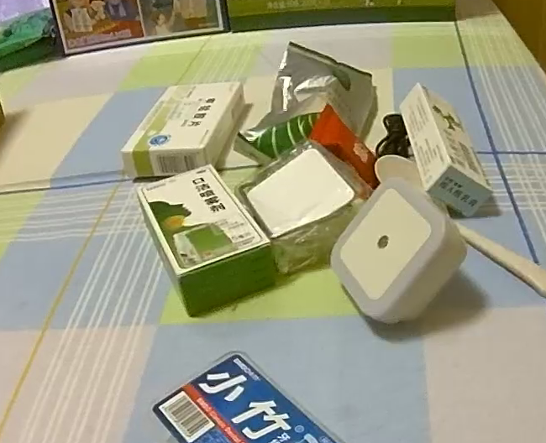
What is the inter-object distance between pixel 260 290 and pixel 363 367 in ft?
0.279

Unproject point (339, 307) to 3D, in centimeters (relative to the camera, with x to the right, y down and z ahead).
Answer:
(3.7, 4.8, 34.5)

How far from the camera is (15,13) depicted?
1701 millimetres

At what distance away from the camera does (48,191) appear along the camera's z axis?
50.4 cm

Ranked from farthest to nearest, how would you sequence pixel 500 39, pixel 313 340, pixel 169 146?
pixel 500 39 > pixel 169 146 > pixel 313 340

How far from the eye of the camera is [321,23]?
73.2 centimetres

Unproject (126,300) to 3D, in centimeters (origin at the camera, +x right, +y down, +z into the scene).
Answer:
(-9.0, 4.7, 37.5)

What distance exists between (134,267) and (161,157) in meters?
0.111

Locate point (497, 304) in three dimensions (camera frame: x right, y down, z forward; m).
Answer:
(0.124, 0.045, 0.329)

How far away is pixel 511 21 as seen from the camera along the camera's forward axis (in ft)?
2.741

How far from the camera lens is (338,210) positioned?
370 mm

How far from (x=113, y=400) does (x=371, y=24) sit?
567 mm

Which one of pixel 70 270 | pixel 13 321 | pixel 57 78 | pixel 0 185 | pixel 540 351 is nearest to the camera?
pixel 540 351

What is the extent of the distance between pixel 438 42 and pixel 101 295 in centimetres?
46.6

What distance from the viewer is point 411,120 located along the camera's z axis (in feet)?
1.498

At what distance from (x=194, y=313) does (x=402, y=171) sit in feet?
0.554

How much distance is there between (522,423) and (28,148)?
50.3cm

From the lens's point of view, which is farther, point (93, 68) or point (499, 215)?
point (93, 68)

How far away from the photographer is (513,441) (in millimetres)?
254

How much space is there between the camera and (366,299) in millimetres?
313

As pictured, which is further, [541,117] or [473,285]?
[541,117]

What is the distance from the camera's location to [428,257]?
0.964 feet

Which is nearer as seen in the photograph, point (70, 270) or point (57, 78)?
point (70, 270)
